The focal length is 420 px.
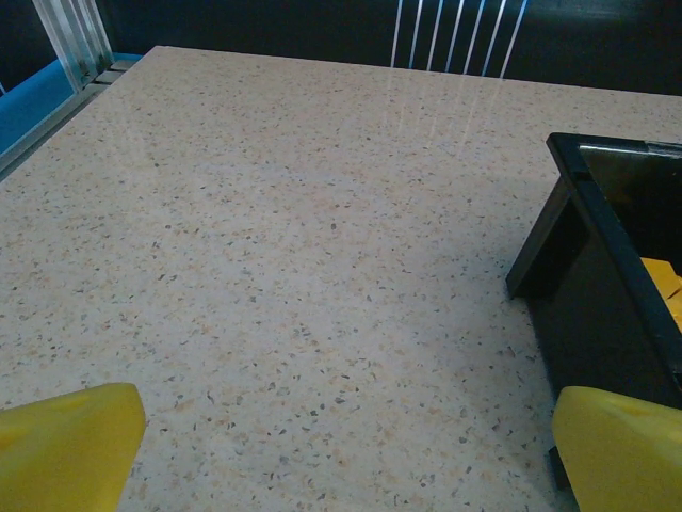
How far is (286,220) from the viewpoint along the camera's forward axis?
0.256 metres

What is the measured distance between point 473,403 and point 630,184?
0.412 feet

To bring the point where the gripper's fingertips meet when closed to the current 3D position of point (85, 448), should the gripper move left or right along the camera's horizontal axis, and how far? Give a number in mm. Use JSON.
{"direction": "left", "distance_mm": 48}

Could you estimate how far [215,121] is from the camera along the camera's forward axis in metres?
0.333

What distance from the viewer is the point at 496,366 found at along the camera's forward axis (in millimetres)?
194

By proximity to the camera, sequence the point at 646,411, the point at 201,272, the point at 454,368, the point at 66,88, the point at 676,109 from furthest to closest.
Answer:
the point at 66,88, the point at 676,109, the point at 201,272, the point at 454,368, the point at 646,411

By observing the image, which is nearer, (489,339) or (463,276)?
(489,339)

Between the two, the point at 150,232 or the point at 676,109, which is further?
the point at 676,109

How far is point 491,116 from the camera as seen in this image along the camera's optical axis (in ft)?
1.177

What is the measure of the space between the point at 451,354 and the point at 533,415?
0.139ft

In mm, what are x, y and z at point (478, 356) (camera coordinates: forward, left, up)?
(197, -66, -48)

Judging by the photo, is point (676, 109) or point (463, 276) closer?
point (463, 276)

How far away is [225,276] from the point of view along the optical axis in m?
0.223

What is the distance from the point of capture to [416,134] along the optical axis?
0.331 meters

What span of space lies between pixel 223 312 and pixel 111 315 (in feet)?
0.179

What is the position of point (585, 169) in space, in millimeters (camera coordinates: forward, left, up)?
(168, -100, 35)

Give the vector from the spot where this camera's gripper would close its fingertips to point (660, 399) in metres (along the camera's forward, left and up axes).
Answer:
(0.021, -0.088, -0.006)

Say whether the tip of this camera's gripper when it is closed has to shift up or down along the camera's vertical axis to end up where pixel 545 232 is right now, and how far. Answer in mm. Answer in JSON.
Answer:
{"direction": "up", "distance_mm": 45}

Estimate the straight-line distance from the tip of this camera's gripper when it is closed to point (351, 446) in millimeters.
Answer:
85

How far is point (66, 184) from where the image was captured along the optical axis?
27.1cm

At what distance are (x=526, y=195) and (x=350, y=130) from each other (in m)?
0.142

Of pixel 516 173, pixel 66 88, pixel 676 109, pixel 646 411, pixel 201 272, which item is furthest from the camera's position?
pixel 66 88

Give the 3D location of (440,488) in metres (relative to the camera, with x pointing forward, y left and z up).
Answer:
(0.157, -0.038, -0.089)

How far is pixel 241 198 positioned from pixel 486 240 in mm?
156

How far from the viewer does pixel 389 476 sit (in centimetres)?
15.9

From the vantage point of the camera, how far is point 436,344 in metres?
0.201

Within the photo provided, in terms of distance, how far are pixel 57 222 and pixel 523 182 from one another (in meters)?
0.306
